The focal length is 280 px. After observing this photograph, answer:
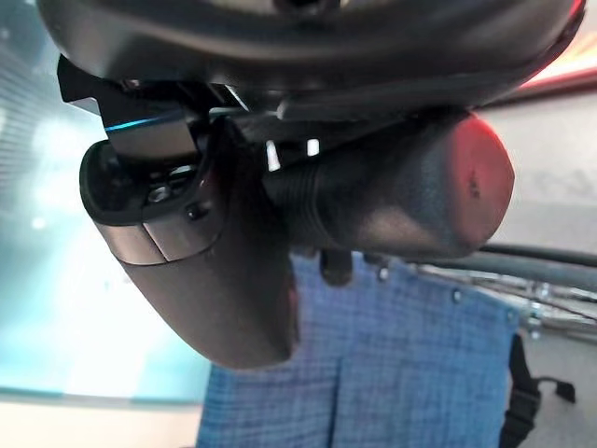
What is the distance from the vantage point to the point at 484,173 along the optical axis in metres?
0.060

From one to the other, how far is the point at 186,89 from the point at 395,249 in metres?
0.059

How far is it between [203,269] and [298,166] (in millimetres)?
37

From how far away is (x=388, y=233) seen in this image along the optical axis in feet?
0.209

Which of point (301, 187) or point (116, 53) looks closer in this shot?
point (116, 53)

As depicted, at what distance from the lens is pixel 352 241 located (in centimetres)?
7.0

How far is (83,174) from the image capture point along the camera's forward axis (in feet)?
0.210

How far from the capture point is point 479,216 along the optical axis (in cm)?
6.0

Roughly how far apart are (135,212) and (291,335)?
5.8 cm

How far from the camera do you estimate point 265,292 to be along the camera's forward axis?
8.0cm

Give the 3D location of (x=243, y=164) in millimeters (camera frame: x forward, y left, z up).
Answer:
(73, 14, 17)

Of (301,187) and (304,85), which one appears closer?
(304,85)

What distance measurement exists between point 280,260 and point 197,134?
0.040 meters

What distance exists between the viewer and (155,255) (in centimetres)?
6.4

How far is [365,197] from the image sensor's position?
2.53 inches

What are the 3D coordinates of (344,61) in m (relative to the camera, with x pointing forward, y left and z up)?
(0.048, -0.008, 0.029)

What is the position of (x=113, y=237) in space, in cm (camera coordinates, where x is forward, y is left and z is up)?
(6.2, 4.1, -0.1)

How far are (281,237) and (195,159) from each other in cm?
3.2

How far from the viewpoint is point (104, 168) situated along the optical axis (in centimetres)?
6.6

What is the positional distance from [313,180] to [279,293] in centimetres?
3.5
